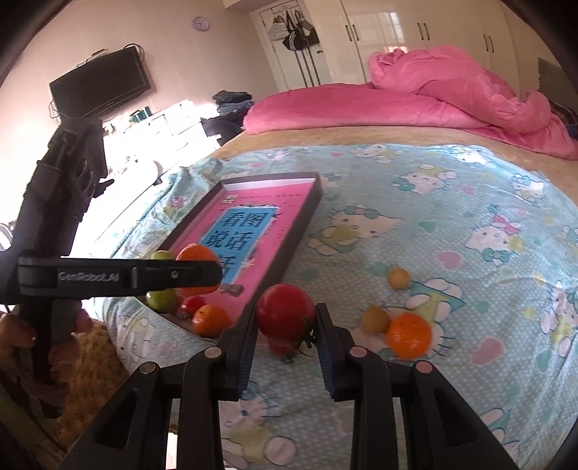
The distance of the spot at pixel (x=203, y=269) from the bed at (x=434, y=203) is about 12.7 inches.
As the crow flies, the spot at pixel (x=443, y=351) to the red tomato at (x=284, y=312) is 6.3 inches.
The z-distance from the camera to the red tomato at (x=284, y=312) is 4.1 inches.
